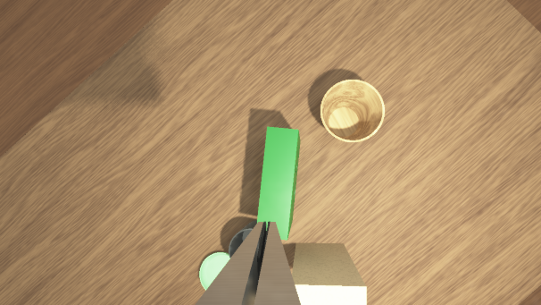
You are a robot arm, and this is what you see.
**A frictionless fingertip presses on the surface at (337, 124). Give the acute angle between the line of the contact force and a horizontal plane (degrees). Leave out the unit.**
90

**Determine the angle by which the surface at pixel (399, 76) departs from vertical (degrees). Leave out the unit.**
90

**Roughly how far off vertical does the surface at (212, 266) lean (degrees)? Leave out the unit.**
89

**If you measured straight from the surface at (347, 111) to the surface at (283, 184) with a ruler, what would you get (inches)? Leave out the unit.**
9

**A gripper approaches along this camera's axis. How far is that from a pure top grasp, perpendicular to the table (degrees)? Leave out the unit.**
8

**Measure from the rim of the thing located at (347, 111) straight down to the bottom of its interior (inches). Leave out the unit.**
4

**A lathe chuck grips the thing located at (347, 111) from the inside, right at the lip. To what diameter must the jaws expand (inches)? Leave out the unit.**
4

